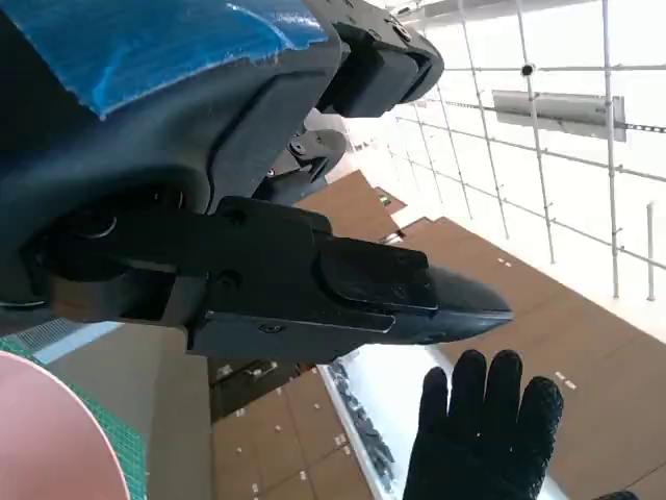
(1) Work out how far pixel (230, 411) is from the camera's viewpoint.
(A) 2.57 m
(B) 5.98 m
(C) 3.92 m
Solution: A
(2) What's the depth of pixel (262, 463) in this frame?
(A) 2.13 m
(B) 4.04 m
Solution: A
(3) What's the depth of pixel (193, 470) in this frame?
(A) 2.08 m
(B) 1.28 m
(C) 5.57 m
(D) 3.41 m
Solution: A
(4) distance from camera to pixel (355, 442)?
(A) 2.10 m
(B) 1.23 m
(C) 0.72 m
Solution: A
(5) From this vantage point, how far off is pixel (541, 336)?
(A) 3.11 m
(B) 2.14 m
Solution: B
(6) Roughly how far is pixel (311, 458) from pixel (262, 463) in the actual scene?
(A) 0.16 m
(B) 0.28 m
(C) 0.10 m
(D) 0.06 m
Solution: B
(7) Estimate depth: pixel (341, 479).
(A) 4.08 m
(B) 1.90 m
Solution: B
